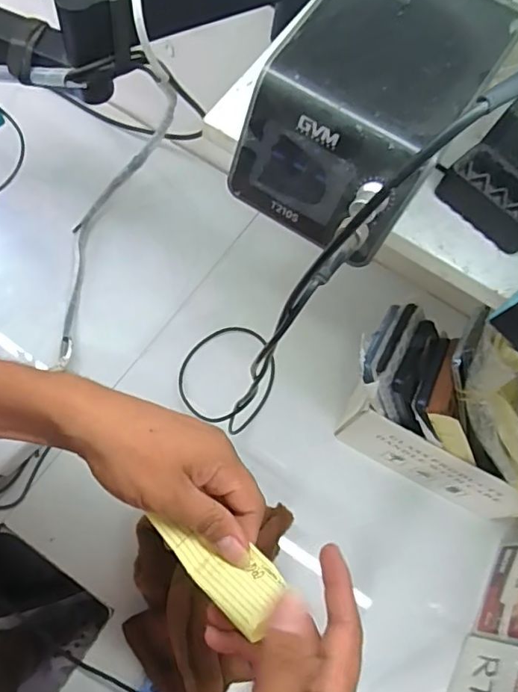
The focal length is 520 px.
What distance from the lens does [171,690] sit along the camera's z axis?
42.8 cm

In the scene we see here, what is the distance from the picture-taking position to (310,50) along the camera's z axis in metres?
0.257

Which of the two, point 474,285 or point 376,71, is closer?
point 376,71

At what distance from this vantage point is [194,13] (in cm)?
37.7

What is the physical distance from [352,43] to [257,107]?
4.9 centimetres

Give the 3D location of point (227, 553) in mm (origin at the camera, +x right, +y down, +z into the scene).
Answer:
(-21, 130, 320)

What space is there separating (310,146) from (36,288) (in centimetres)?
56.5

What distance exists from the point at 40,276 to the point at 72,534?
1.241ft

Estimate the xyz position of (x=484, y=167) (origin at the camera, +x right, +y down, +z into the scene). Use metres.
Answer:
(0.125, -0.099, 0.323)

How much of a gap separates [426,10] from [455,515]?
0.439 m

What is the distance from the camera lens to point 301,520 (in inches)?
20.89

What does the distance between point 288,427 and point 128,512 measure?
187 millimetres

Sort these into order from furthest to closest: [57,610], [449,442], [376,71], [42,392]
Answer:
[57,610], [449,442], [42,392], [376,71]

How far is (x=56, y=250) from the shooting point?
0.684 m

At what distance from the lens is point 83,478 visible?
1.664 ft

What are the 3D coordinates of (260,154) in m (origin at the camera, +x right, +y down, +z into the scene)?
(-0.001, -0.098, 0.280)

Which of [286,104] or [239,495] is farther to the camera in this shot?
[239,495]

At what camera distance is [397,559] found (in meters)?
0.529

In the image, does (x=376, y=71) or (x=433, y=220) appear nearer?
(x=376, y=71)

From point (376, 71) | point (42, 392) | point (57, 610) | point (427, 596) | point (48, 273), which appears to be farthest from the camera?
point (57, 610)

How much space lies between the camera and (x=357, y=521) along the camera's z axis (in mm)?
540

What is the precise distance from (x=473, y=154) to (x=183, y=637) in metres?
0.394

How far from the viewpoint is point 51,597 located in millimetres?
689
